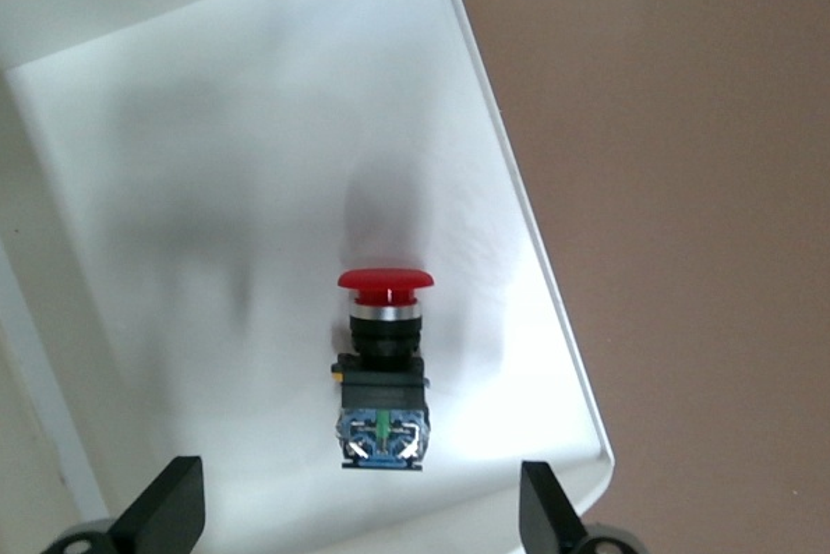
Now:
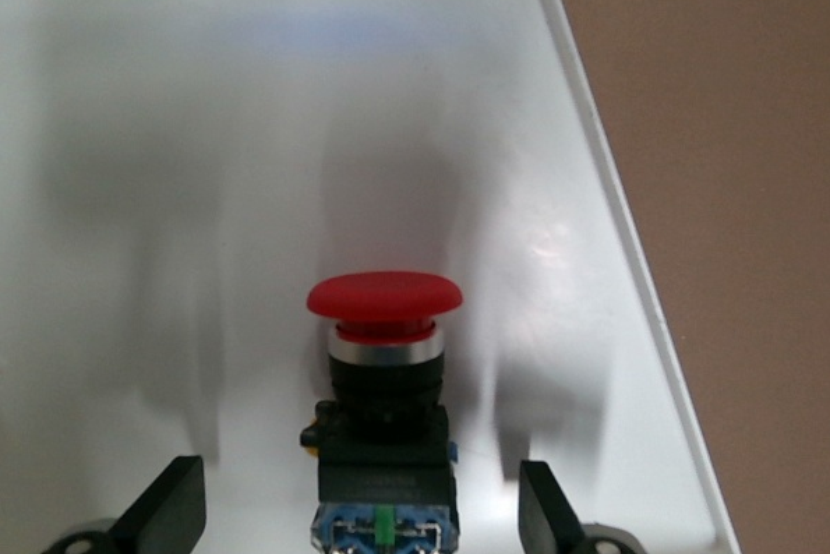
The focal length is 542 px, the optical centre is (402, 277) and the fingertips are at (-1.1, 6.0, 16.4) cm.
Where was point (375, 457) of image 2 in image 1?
[378, 379]
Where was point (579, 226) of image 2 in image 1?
[510, 243]
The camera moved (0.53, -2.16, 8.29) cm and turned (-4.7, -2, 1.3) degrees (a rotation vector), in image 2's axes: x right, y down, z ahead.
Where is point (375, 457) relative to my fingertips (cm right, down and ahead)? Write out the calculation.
In image 1: (378, 379)
Lens distortion: small
With the camera's turn undone = (378, 379) rotated by (4.7, 2, -1.3) degrees = (399, 334)
Parallax in y = 334 - 457 = -123 px
Pixels from centre = 334 - 277 = 57 px
Depth = (focal length * move down - pixels from centre * move ahead) / parallax = (542 * (-2.16) - 57 * 8.29) / (-123) = (-1170.72 - 472.53) / (-123) = -1643.25 / (-123) = 13.4 cm
Right of the camera = (x - centre x) * depth / focal length = (375 - 402) * 13.4 / 542 = -0.7 cm
Down from the camera = (y - centre y) * depth / focal length = (457 - 277) * 13.4 / 542 = 4.5 cm
Offset = (right, down, depth) - fingertips = (-0.7, 4.5, 13.4) - (-1.1, 6.0, 16.4) = (0.4, -1.5, -3.0) cm
Between the fingers? no
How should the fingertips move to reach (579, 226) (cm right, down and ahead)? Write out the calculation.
In image 1: (510, 243)
Lens distortion: small
With the camera's turn undone = (510, 243) rotated by (4.7, 2, -1.3) degrees = (530, 195)
Parallax in x = 530 - 579 = -49 px
Pixels from centre = 530 - 402 = 128 px
Depth = (focal length * move right - pixels from centre * move ahead) / parallax = (542 * 0.53 - 128 * 8.29) / (-49) = (287.26 - 1061.12) / (-49) = -773.86 / (-49) = 15.8 cm
Right of the camera = (x - centre x) * depth / focal length = (579 - 402) * 15.8 / 542 = 5.2 cm
Down from the camera = (y - centre y) * depth / focal length = (226 - 277) * 15.8 / 542 = -1.5 cm
Offset = (right, down, depth) - fingertips = (5.2, -1.5, 15.8) - (-1.1, 6.0, 16.4) = (6.3, -7.5, -0.6) cm
Between the fingers? no
